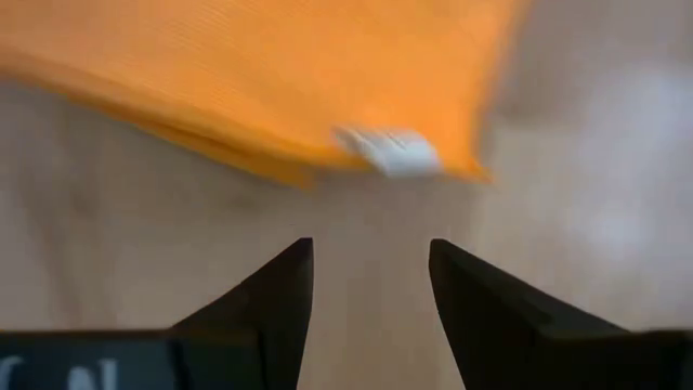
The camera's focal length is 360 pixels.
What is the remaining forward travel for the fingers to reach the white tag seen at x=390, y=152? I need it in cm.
2.1 centimetres more.

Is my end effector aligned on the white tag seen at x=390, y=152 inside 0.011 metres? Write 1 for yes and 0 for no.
0

